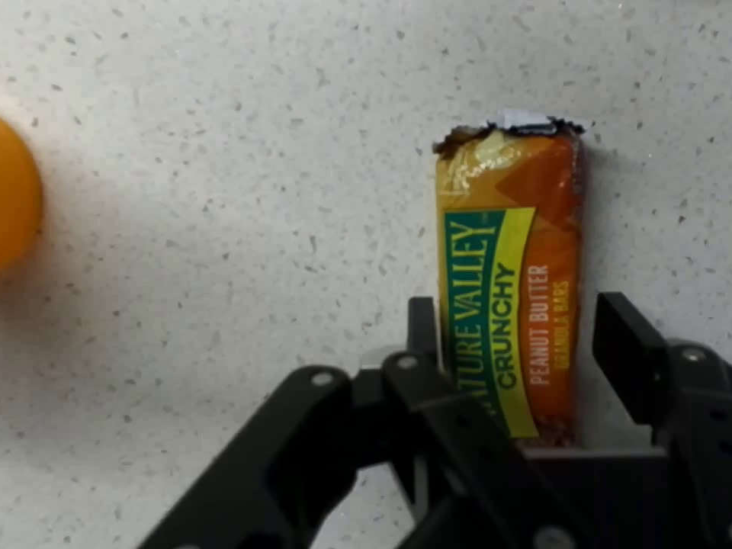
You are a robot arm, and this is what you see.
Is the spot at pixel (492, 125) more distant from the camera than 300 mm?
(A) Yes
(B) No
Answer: (B)
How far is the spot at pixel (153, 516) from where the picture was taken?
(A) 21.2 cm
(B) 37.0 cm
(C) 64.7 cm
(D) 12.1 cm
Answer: (A)
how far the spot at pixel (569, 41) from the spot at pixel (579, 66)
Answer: 0.8 cm
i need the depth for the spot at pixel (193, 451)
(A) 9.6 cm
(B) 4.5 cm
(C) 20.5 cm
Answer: (C)
